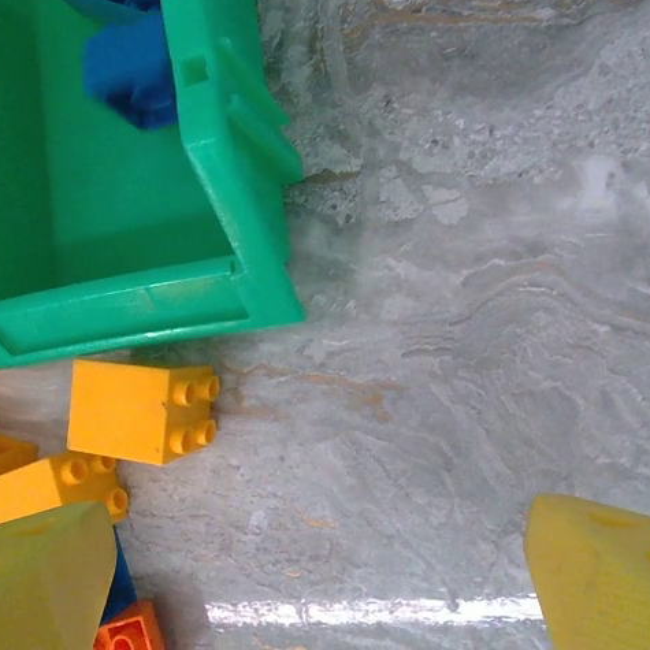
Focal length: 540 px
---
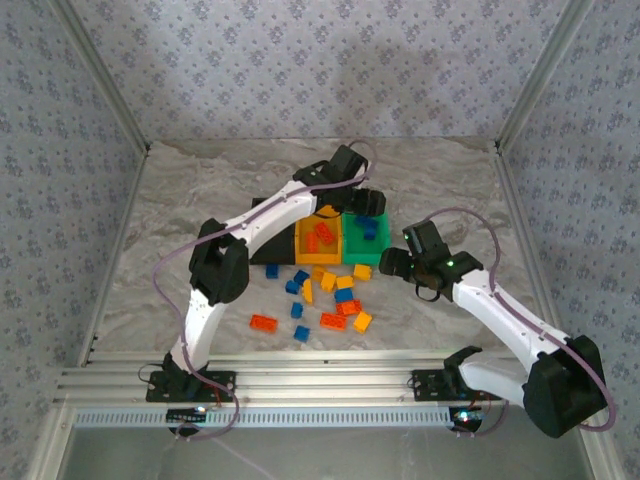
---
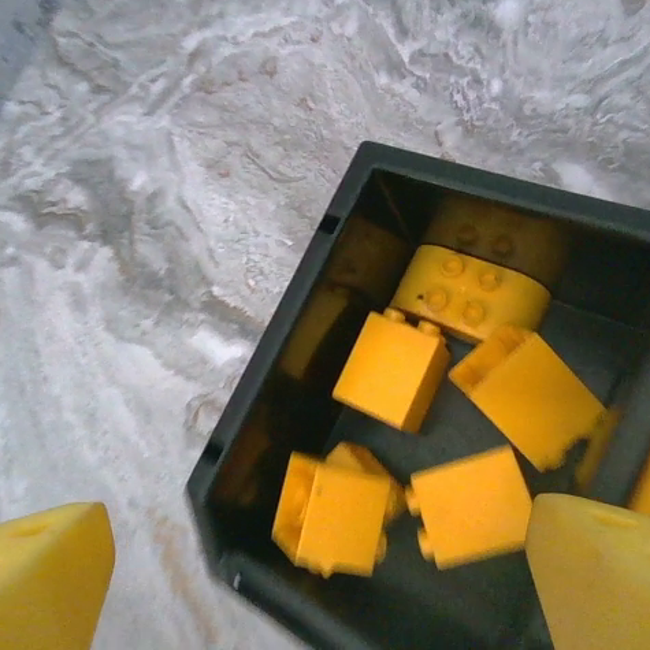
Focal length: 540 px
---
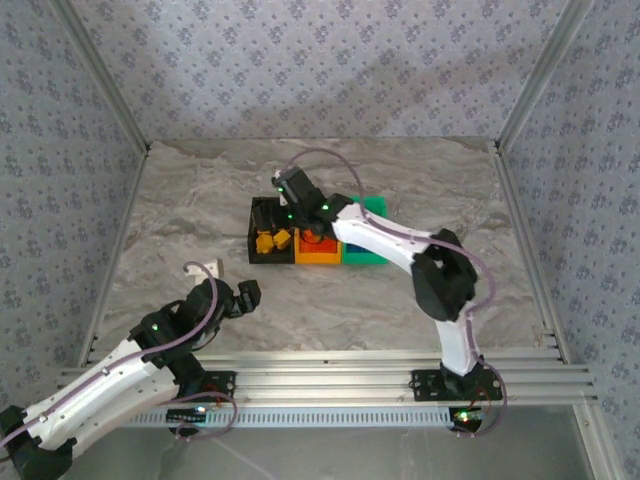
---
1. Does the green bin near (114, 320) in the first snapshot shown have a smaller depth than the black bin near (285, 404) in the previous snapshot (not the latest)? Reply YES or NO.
YES
